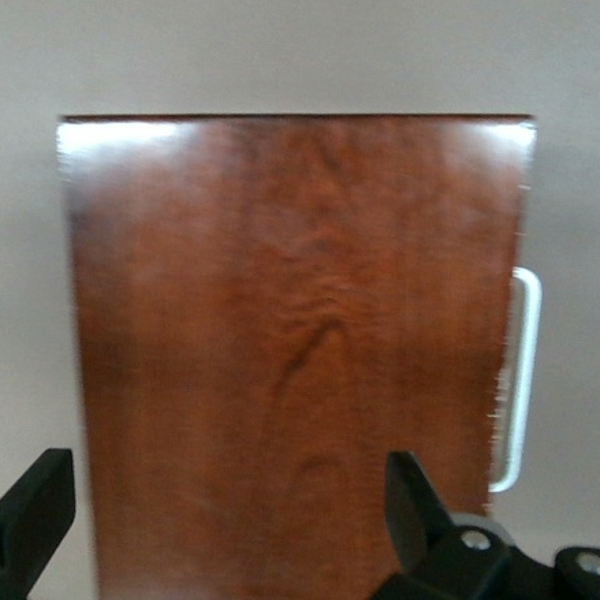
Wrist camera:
Input: Give the horizontal offset in the image from the fingertips to the handle at column 521, row 387. Roughly is fine. Reply in plain English.
Output: The side offset from the fingertips to the handle at column 521, row 387 works out to 10 inches right.
Input: How far to go forward till I'm level with the handle at column 521, row 387? Roughly is fine. Reply in plain English.
Output: Counting only the direction the gripper points, the handle at column 521, row 387 is ahead of the jaw tips by 14 inches.
